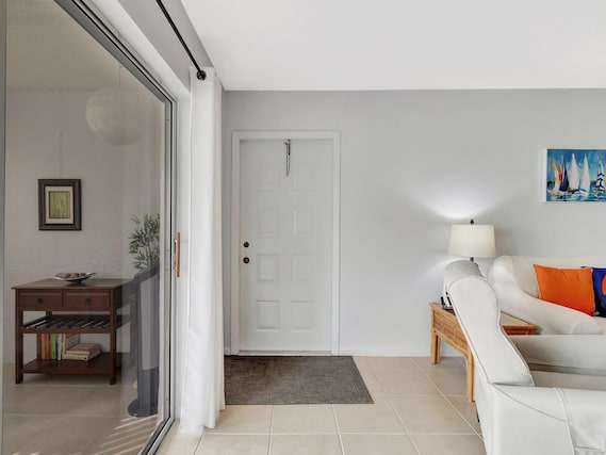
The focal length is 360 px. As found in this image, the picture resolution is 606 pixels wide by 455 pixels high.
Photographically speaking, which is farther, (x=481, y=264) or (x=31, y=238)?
(x=481, y=264)

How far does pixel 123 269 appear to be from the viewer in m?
1.62

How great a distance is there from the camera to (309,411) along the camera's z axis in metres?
2.41

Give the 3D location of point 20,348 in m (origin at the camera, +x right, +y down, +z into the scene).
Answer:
(-0.78, 0.34, 0.98)

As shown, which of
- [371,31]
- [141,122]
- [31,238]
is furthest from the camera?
[371,31]

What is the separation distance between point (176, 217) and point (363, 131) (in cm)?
194

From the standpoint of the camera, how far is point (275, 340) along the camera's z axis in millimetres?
3456

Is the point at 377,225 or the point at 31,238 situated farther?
the point at 377,225

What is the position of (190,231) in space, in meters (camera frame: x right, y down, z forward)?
(-0.67, 0.03, 2.13)

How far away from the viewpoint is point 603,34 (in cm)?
240

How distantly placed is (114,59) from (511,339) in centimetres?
231

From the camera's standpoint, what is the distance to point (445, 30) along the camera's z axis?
2.31 meters

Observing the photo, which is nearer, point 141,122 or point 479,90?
point 141,122

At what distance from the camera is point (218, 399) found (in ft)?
7.63

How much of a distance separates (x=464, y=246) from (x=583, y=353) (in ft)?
4.11

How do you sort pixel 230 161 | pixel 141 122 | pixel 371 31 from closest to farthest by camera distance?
pixel 141 122, pixel 371 31, pixel 230 161

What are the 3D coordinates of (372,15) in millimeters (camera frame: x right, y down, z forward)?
(402, -1237, 2136)

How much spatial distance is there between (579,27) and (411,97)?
1297 mm

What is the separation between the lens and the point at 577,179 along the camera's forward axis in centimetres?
338

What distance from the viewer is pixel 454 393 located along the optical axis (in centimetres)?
269

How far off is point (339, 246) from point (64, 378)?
2.48 m

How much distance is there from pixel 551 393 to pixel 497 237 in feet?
7.20

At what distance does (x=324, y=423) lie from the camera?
7.47 feet
